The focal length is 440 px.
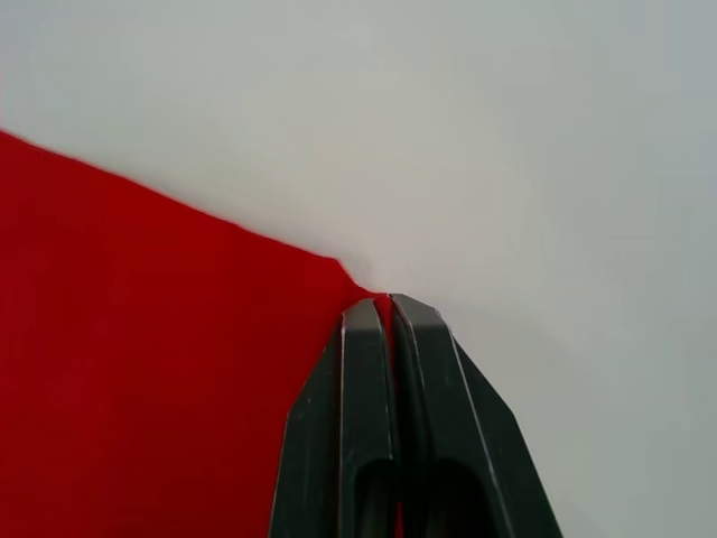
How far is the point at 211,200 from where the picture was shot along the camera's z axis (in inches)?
4.55

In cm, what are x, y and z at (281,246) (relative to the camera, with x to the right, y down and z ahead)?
(-2.0, -0.5, 11.3)

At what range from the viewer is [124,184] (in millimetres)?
119

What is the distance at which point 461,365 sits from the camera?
66 millimetres

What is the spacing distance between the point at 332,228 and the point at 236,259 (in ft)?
0.085

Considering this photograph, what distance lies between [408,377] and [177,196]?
83 millimetres

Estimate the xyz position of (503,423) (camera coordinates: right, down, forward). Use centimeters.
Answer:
(2.0, 2.2, 6.0)

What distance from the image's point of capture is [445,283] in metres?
0.104

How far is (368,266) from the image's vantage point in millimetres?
109

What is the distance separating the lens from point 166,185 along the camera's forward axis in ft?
0.388

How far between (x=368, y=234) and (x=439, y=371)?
5.1 centimetres

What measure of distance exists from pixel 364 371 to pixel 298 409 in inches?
0.44

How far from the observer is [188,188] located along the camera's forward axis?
117 millimetres

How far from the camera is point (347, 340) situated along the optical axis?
7.2 cm

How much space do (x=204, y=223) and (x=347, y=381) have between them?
70 mm

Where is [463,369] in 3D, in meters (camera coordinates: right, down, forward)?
(0.016, 0.016, 0.066)

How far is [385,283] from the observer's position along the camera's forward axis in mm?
108
